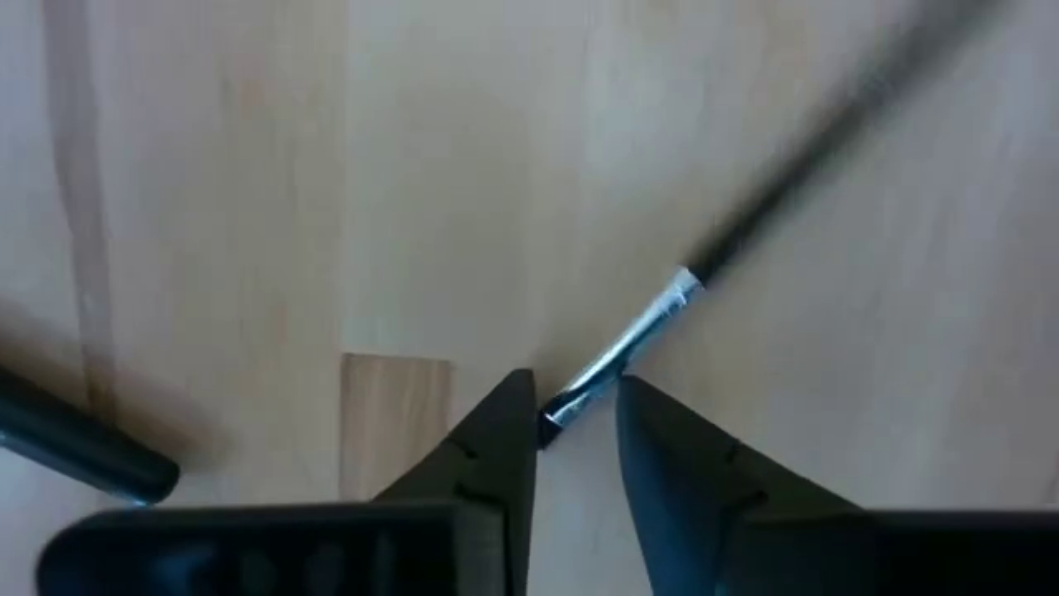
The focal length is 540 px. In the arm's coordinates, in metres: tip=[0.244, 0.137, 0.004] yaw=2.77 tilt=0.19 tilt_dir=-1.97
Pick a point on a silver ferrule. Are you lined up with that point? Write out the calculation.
Silver ferrule: pixel (601, 373)
Where the gripper would land: (583, 396)
Error right in the picture ≈ 0.004 m
Error up in the picture ≈ 0.005 m
Picture right, in the arm's axes = (cos(yaw), sin(yaw)) = (cos(2.77), sin(2.77)) = (-0.932, 0.363)
Picture up, in the arm's axes = (-sin(yaw), cos(yaw)) = (-0.363, -0.932)
Move = error right × picture right + error up × picture up = 0.004 × (-0.932, 0.363) + 0.005 × (-0.363, -0.932) = (-0.006, -0.003) m
Target = tip + move = (0.244, 0.137) + (-0.006, -0.003) = (0.238, 0.134) m
Length of the move = √((-0.006)² + (-0.003)²) = 0.007 m
Lined up (within 0.02 m)? 0.007 < 0.02, so yes
